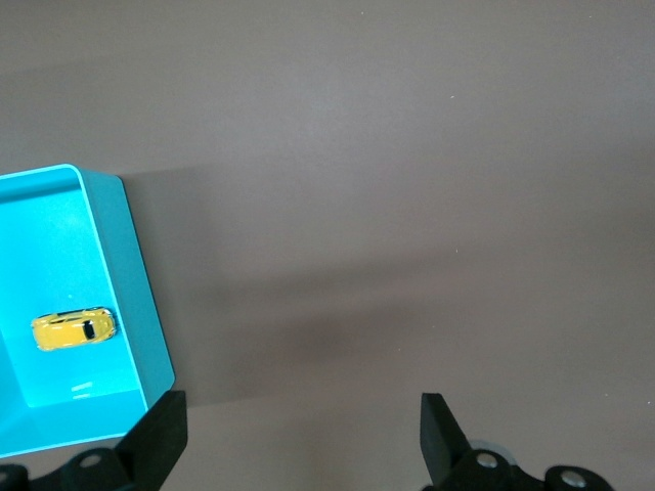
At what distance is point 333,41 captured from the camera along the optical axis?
1.595ft

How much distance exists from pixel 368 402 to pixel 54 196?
513 millimetres

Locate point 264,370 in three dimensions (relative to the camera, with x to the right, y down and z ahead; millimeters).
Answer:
(-95, 173, 566)

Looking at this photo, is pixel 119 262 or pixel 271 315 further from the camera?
pixel 271 315

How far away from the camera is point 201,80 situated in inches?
19.39

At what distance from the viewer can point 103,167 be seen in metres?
0.51

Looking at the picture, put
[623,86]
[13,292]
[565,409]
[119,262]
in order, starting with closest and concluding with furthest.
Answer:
1. [119,262]
2. [623,86]
3. [13,292]
4. [565,409]

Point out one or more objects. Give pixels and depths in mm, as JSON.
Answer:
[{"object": "turquoise tray", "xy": [130, 298], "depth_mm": 475}, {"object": "yellow beetle car", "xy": [72, 328], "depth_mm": 509}]

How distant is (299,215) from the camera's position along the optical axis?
0.53 meters

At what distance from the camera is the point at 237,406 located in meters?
0.58

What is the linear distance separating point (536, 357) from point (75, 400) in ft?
2.19

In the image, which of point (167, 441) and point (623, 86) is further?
point (623, 86)

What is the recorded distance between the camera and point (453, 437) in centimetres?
11.7

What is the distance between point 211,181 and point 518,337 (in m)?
0.48

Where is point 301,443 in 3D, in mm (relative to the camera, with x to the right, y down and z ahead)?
(-44, 289, 589)

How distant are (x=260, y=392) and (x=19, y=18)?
565mm

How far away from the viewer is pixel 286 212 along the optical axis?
1.722ft

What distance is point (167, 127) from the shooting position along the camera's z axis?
0.50 metres
